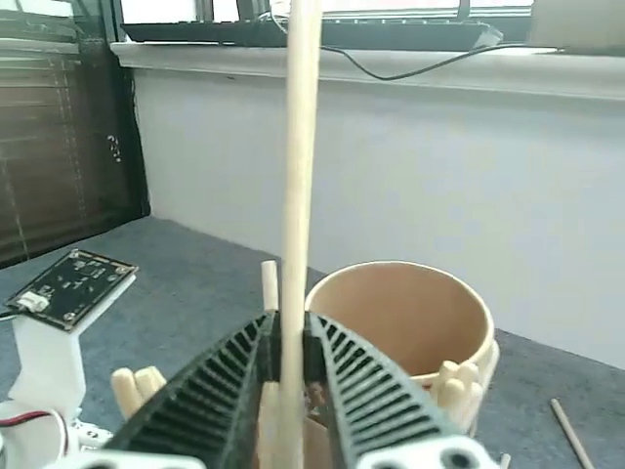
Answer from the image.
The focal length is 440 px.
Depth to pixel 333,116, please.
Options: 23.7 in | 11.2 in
23.7 in
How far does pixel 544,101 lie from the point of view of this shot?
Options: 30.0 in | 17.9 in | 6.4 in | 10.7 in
17.9 in
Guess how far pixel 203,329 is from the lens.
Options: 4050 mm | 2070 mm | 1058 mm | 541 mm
541 mm
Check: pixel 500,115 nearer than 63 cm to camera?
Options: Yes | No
Yes
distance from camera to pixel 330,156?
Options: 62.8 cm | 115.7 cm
62.8 cm
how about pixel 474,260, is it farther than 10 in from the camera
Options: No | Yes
Yes
